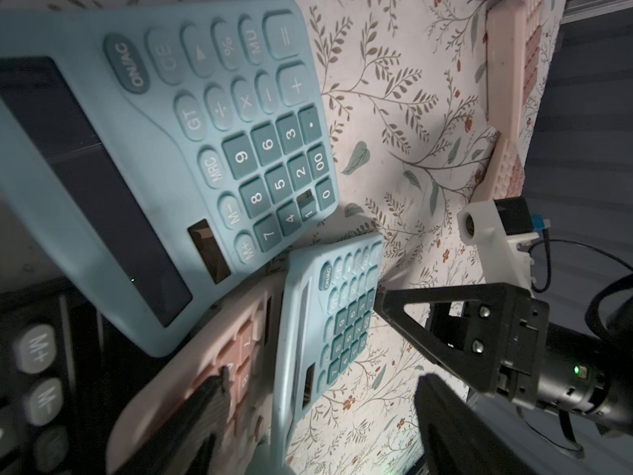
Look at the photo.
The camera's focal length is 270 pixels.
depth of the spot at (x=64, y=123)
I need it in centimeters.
About 8.6 cm from the camera.

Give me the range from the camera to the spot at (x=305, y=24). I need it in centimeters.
Around 14.5 cm.

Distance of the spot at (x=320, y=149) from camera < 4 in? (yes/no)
No.

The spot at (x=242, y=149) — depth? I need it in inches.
Around 5.2 in.

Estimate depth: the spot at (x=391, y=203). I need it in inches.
It's roughly 9.9 in from the lens.

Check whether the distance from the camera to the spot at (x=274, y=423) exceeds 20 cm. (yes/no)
No.

